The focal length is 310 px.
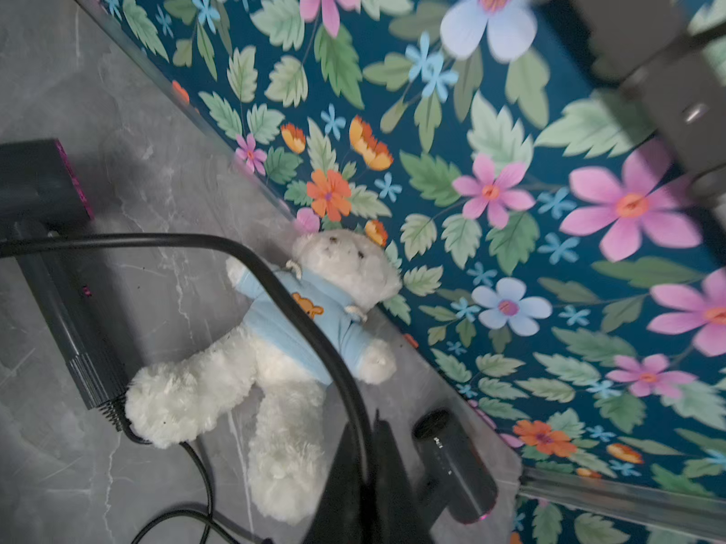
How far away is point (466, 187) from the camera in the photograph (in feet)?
1.028

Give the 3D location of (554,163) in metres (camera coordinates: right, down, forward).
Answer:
(0.164, -0.087, 0.262)

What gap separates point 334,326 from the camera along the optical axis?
0.339 m

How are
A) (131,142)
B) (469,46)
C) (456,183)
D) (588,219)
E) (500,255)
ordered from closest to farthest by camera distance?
(469,46) → (588,219) → (456,183) → (500,255) → (131,142)

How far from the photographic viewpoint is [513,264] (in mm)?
339

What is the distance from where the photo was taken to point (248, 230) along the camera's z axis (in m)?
0.421

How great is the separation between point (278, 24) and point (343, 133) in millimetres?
118

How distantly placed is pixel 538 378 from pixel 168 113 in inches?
24.01

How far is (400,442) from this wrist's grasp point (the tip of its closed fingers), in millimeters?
401

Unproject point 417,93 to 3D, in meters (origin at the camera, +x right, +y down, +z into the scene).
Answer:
(0.051, -0.156, 0.283)

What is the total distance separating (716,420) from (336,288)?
418 millimetres

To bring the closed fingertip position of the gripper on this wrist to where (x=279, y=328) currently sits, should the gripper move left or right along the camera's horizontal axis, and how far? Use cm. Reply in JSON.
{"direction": "left", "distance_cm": 8.6}

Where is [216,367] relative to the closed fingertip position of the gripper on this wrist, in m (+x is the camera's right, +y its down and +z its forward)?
(-0.137, 0.036, 0.191)

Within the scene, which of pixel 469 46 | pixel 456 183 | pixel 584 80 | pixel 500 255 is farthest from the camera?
pixel 500 255

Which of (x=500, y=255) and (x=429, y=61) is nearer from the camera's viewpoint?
(x=429, y=61)

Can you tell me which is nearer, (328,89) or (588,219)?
(588,219)

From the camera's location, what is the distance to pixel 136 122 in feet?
1.263

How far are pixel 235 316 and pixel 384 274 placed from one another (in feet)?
0.639

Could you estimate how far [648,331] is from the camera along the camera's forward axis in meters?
0.306

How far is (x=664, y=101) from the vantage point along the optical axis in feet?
0.578

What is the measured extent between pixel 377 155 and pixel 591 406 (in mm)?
403

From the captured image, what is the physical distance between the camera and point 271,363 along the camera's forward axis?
312mm

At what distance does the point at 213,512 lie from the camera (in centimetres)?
31.1

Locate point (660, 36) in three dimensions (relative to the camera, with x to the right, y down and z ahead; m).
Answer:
(0.162, -0.121, 0.166)

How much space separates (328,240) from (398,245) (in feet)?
0.326

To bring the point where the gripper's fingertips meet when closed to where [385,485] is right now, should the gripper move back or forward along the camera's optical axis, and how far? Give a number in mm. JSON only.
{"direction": "back", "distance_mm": 27}

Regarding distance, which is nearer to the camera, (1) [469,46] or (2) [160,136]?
(1) [469,46]
